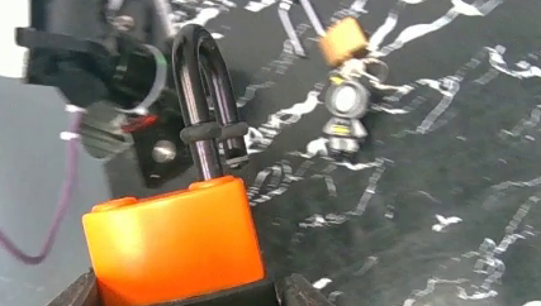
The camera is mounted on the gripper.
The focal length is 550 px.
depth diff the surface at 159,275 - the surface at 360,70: -27.6 centimetres
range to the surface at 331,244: 39.3 centimetres
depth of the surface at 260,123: 44.5 centimetres
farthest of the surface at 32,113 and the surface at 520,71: The surface at 32,113
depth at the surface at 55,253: 53.7 centimetres
